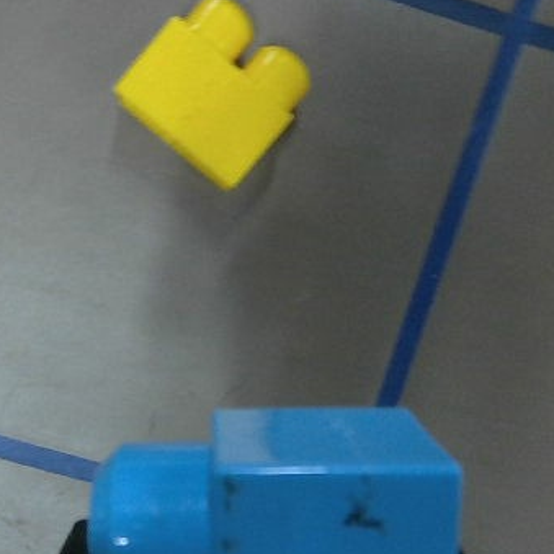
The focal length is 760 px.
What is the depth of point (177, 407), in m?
0.343
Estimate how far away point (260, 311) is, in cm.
34.1
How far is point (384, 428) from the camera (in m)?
0.134
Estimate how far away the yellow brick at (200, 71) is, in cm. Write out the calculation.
Physical span ≈ 6.3 cm
Edge pixels: (155, 34), (278, 137)
Apparent span = √((278 − 155)² + (137 − 34)²) = 160 px
Distance = focal length × physical span / apparent span = 760 × 6.3 / 160 = 29.9 cm
